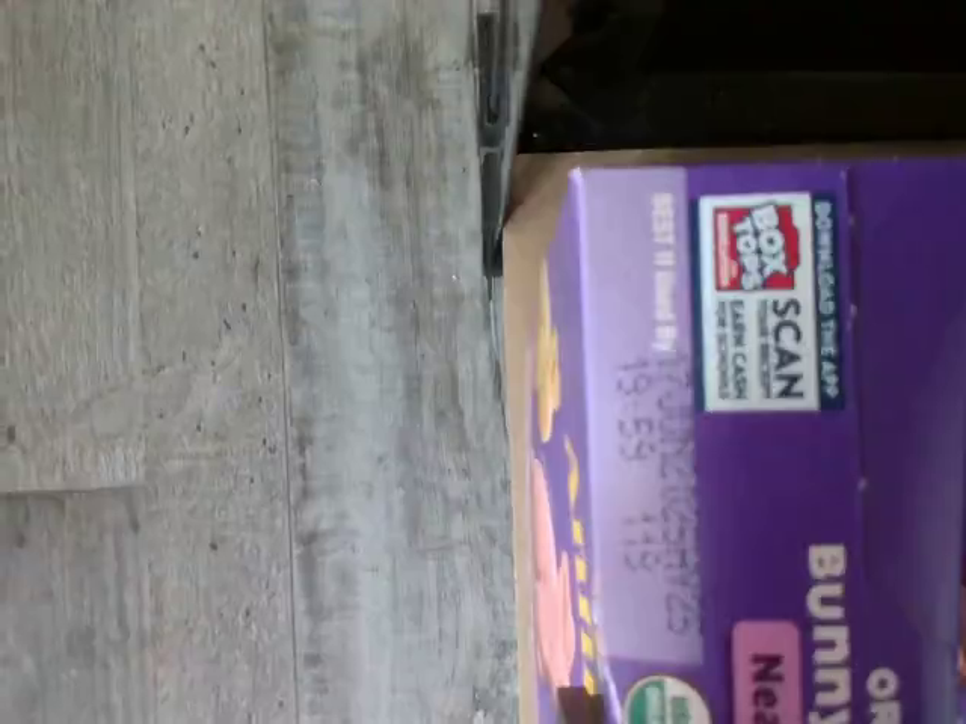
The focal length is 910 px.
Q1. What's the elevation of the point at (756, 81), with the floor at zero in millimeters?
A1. About 127 millimeters

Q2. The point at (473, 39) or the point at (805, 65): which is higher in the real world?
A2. The point at (805, 65)

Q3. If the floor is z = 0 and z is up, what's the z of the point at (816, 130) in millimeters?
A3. About 110 millimeters

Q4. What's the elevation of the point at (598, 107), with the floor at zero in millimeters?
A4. About 129 millimeters

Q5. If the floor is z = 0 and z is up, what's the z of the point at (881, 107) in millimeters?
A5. About 121 millimeters

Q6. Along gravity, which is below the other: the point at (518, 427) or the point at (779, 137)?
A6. The point at (518, 427)

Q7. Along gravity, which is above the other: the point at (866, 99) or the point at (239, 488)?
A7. The point at (866, 99)

